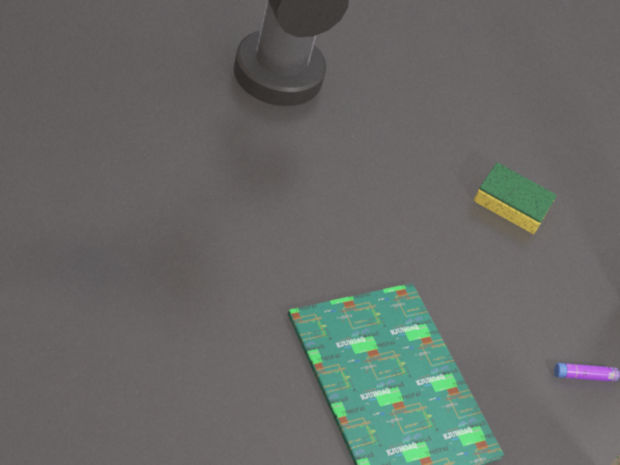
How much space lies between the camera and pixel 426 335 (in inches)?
50.56

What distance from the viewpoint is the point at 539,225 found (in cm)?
142.3

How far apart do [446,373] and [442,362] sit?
0.015 m

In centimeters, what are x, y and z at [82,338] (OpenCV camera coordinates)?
(-25.1, 11.7, 119.6)

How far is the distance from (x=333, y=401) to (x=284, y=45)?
502 millimetres

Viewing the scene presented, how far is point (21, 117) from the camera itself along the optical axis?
138.4 cm

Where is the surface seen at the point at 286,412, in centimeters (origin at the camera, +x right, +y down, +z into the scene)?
(-2.6, 19.8, 118.9)

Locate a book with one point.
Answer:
(392, 381)

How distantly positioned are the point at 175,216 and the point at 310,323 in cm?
22.0

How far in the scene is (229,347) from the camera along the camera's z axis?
4.028 ft

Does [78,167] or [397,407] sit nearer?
[397,407]

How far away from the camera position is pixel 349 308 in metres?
1.286

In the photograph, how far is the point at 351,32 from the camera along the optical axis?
1.627 metres

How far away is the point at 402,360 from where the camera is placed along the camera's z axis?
1254 mm

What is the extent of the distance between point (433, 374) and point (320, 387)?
0.443ft

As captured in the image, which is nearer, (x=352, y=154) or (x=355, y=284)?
(x=355, y=284)

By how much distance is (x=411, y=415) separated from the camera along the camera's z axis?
120.9 centimetres

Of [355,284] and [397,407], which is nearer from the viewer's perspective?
[397,407]
